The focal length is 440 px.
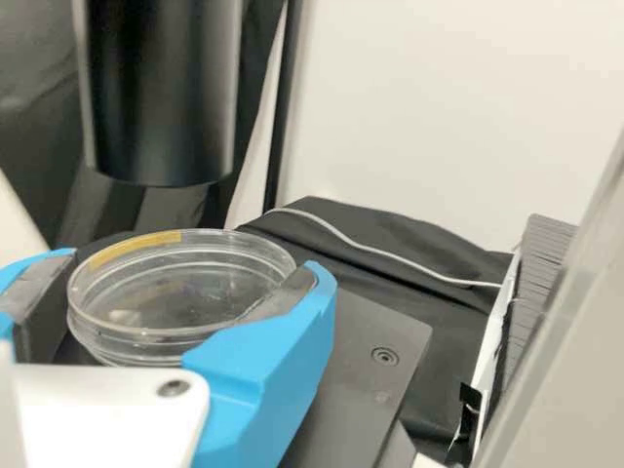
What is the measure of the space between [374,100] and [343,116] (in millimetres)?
75

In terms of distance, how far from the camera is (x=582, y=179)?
0.761 m

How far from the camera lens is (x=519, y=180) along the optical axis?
804 mm

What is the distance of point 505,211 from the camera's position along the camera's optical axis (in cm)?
82.9

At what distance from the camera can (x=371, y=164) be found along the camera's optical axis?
92.0cm

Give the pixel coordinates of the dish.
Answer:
[180,293]

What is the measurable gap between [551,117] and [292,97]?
0.505 meters

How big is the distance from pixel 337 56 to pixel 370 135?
169 millimetres

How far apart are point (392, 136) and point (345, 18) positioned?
0.796 feet

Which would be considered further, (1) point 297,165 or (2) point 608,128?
(1) point 297,165

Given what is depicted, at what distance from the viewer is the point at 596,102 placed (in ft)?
2.353

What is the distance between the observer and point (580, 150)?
748mm

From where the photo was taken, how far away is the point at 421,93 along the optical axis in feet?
2.730

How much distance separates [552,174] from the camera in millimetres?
778

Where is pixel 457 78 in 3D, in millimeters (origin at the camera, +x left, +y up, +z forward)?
(-263, 279, 796)

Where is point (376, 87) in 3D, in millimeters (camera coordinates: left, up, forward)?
(-128, 288, 868)
